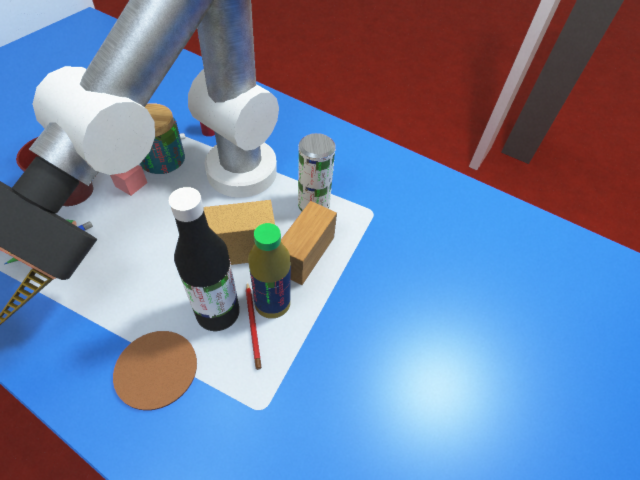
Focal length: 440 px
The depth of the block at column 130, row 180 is 27.8 inches.
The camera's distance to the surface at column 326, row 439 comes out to 20.2 inches.
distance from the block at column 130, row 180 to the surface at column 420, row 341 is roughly 20.2 inches
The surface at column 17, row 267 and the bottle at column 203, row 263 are 13.9 inches apart.
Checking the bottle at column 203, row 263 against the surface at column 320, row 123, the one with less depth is the bottle at column 203, row 263.
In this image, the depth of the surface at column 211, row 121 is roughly 25.0 inches.
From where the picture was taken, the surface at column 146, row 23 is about 18.4 inches away.
